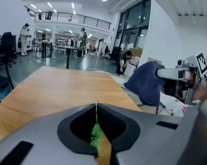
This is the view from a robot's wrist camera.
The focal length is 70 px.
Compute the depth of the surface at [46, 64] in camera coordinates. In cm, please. 191.6 cm
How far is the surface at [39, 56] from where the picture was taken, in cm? 231.2 cm
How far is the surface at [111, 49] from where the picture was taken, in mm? 5365 mm
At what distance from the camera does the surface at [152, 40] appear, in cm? 211.8 cm
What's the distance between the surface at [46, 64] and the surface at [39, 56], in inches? 50.8 in
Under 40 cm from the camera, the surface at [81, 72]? no
